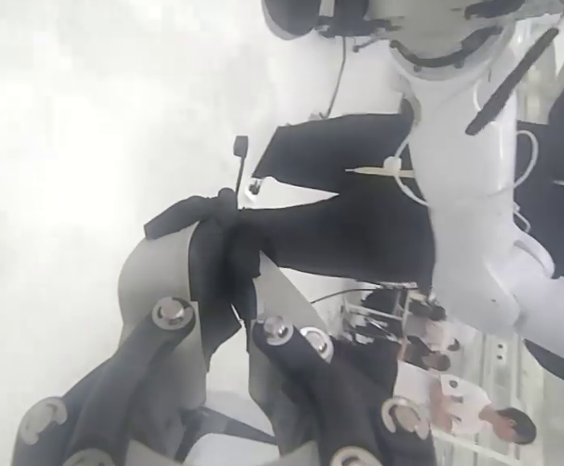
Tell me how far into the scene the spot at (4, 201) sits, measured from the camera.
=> It's about 19.0cm away.
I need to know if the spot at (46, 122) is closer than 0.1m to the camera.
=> No.
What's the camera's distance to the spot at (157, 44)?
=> The spot at (157, 44) sits about 28.7cm away.
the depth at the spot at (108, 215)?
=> Approximately 26.1cm.
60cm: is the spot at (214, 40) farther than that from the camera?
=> No.
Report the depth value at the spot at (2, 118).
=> Close to 18.4cm.
